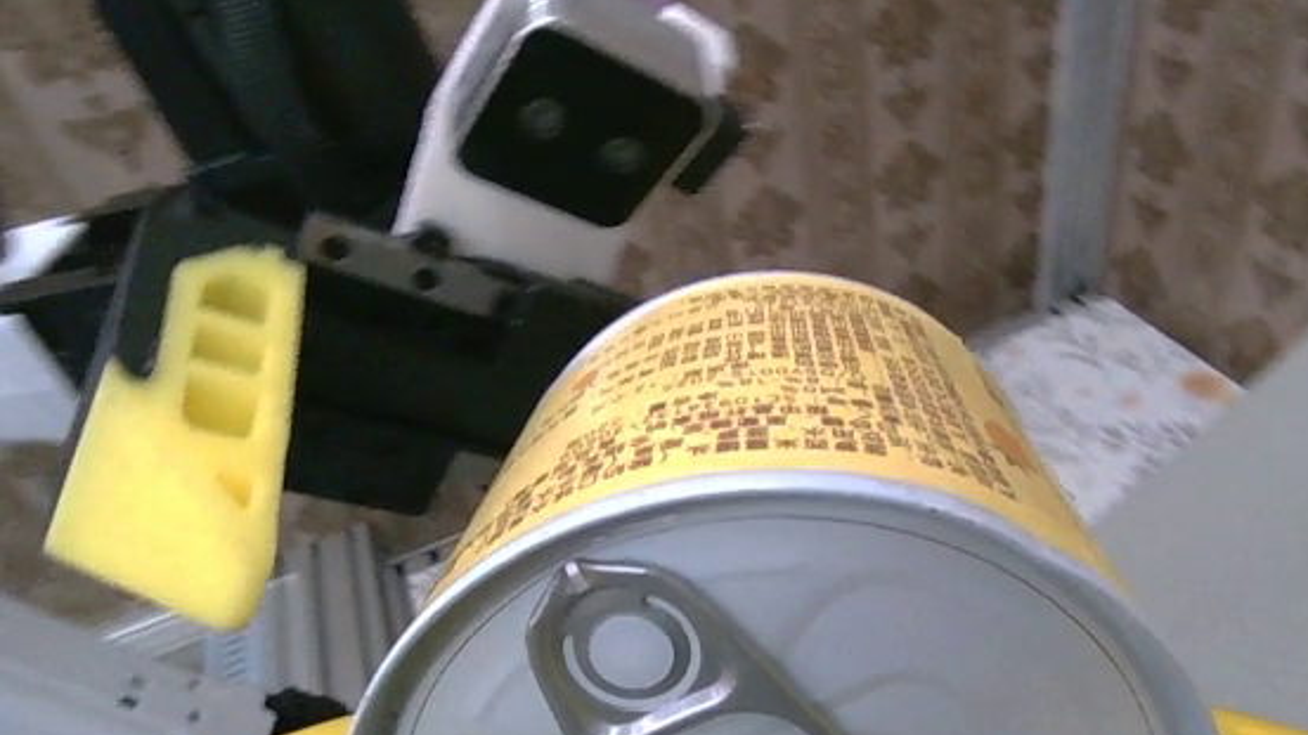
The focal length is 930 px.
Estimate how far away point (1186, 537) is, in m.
0.24
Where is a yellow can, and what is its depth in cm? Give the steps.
Position in the image: (774, 679)
Endpoints: (415, 625), (1138, 625)
Apparent size = 1138 - 415 = 723 px
Actual size ≈ 5.4 cm
Depth = focal length × actual size / apparent size = 930 × 5.4 / 723 = 6.9 cm
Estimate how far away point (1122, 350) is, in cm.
85.3
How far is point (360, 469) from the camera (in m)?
0.21
